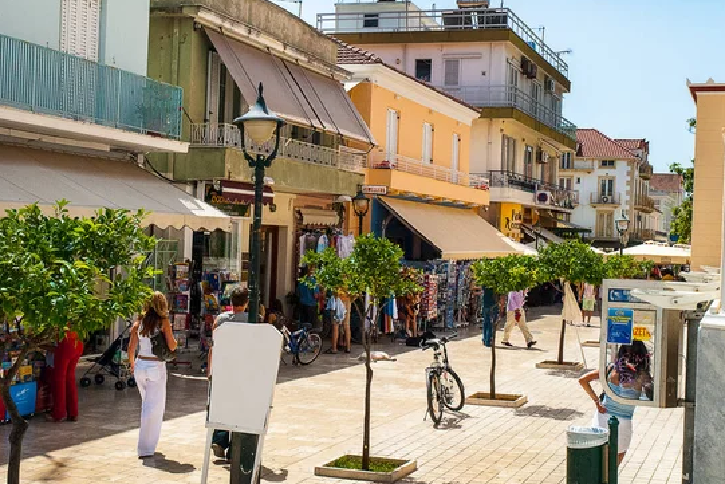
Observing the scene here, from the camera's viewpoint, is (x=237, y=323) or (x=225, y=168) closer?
(x=237, y=323)

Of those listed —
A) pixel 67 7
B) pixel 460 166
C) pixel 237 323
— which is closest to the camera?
pixel 237 323

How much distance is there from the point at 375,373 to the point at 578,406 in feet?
13.8

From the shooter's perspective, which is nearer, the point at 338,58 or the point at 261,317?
the point at 261,317

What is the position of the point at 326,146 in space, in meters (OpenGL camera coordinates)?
(-0.91, 2.39, -26.31)

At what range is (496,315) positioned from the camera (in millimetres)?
20614

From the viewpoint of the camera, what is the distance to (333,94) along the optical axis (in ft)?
83.8

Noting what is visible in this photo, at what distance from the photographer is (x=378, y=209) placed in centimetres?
2916

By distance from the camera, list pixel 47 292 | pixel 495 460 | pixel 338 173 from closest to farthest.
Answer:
pixel 47 292
pixel 495 460
pixel 338 173

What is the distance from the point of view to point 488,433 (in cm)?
1332

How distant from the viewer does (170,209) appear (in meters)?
17.5

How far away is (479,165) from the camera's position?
41.0 m

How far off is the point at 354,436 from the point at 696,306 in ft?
18.6

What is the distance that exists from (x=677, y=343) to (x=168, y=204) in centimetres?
1135

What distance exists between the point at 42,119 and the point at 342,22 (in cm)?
3425

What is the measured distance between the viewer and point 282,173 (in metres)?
22.3

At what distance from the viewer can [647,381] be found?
321 inches

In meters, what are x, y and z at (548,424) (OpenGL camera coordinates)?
(2.53, -2.47, -14.20)

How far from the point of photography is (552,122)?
49686mm

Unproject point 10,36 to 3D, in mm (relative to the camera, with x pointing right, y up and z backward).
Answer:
(-5197, 3024, -15423)

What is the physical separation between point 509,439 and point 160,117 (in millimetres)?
9233

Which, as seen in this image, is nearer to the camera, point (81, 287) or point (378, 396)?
point (81, 287)

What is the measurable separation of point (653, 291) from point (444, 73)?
3433cm
